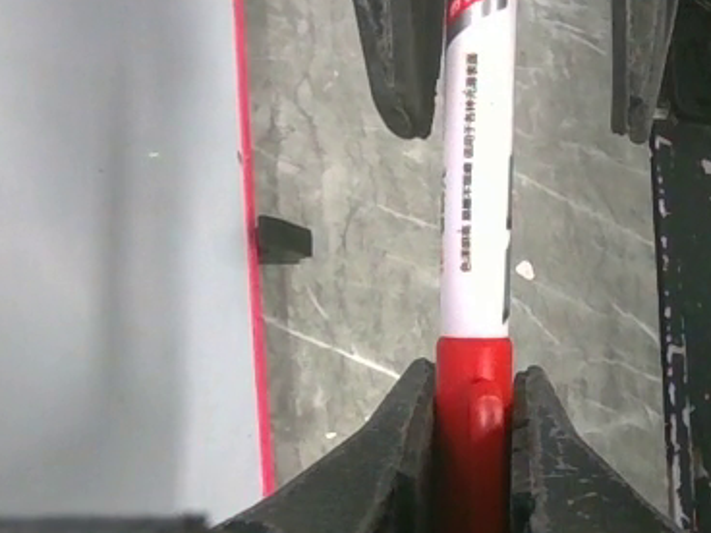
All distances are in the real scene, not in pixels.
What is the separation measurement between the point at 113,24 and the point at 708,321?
1.002 feet

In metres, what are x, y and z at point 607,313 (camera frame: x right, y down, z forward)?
(0.128, 0.024, 0.410)

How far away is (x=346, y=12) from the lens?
0.456 metres

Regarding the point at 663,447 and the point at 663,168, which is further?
the point at 663,168

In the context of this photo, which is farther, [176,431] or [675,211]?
[675,211]

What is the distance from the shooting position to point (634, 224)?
1.406 ft

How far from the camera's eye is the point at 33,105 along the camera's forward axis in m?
0.289

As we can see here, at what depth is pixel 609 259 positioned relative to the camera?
0.420m

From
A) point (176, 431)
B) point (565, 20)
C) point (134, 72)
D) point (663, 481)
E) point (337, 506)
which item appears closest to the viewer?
point (337, 506)

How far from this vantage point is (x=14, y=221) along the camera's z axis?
271 mm

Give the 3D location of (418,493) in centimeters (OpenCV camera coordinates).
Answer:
(0.7, 2.5, 9.3)

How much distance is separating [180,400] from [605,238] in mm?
230

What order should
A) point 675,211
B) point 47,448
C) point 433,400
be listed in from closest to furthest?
point 433,400 < point 47,448 < point 675,211

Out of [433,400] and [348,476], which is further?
[433,400]

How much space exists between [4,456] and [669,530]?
0.215m

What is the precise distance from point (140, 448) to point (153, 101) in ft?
0.444

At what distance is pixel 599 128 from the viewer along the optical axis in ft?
1.467

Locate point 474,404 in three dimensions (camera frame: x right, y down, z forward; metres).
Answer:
(0.016, 0.019, 0.113)

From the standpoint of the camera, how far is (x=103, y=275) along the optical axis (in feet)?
0.977

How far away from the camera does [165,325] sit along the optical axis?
12.49 inches

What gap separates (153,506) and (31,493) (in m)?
0.046

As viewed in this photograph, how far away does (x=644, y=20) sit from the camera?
10.9cm

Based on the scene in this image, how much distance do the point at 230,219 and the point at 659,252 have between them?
0.719 ft
